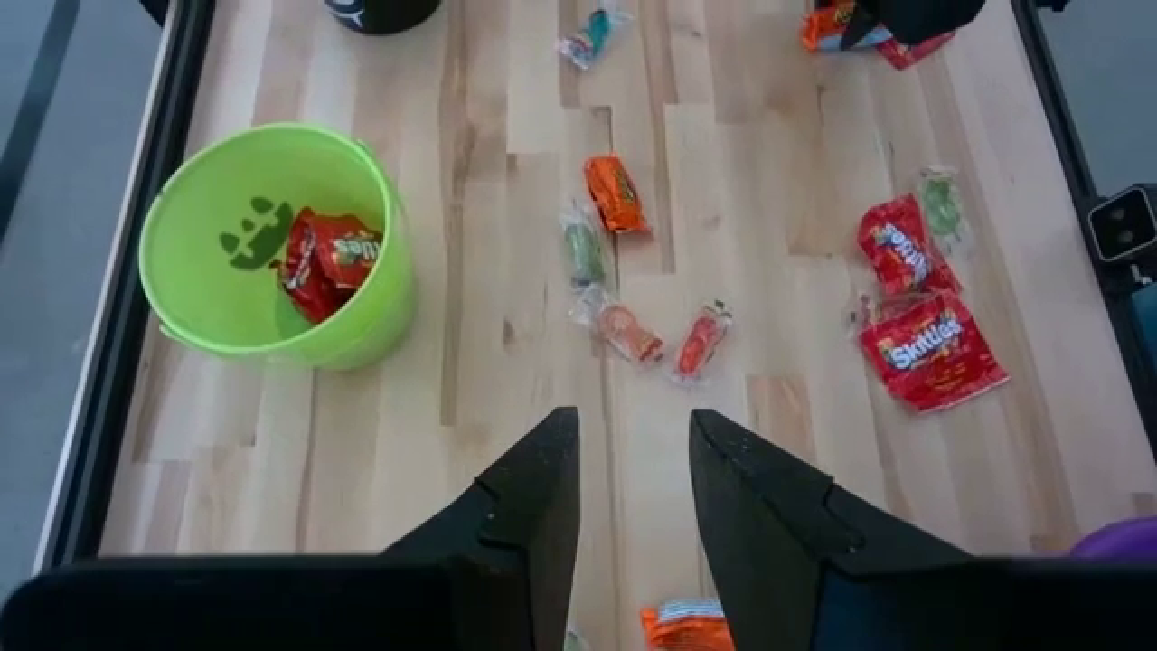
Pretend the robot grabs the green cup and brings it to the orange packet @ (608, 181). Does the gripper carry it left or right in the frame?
Right
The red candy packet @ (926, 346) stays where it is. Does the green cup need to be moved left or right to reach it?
Right
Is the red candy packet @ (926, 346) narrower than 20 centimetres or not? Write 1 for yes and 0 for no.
1
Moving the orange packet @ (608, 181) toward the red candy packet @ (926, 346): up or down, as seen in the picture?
Down
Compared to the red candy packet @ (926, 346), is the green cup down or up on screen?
Up
